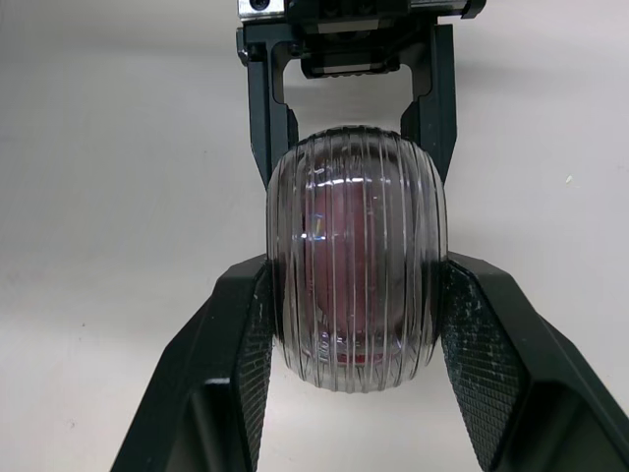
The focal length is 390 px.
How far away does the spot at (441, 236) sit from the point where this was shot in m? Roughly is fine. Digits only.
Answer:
0.09
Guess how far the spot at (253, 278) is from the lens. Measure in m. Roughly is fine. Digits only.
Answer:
0.08
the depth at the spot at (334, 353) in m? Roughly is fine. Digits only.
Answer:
0.09
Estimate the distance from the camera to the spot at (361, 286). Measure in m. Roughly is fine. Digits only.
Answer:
0.08
